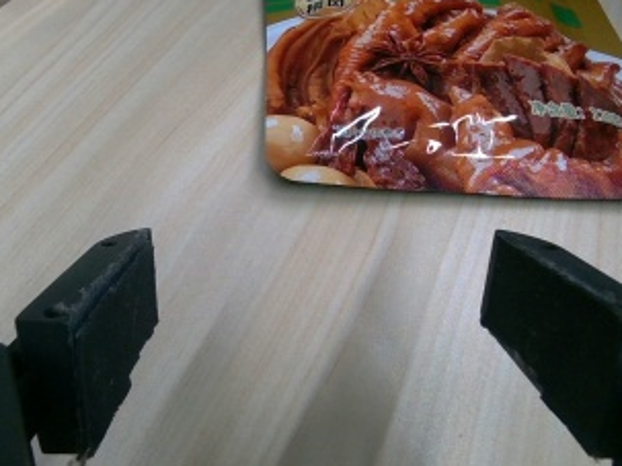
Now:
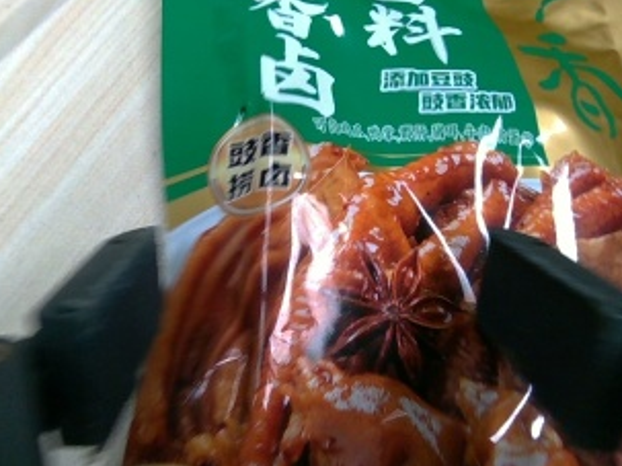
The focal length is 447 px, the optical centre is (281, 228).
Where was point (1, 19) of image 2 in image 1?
out of view
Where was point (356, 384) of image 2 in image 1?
[388, 83]
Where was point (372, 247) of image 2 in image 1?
[393, 32]
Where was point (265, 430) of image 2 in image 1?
[339, 98]
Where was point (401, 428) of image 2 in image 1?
[417, 105]
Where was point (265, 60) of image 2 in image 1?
out of view
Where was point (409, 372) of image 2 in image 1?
[420, 80]
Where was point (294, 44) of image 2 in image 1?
out of view
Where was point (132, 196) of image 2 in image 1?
[248, 18]
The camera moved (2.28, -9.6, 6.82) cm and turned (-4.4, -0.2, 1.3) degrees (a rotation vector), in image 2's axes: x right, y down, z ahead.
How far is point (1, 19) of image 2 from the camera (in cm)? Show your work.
In image 1: out of view, so can't triangulate
Depth by eye ≈ 13.6 cm
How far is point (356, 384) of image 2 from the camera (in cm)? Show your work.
In image 1: (388, 83)
Lens distortion: small
Corrected for the turn = (388, 83) rotated by (4.4, 0.2, -1.3) degrees = (389, 41)
Parallax in y = 41 - 384 = -343 px
Pixels from centre = 41 - 228 = -187 px
Depth = (focal length * move down - pixels from centre * move ahead) / parallax = (447 * (-9.6) - (-187) * 6.82) / (-343) = (-4291.2 - (-1275.34)) / (-343) = -3015.86 / (-343) = 8.8 cm
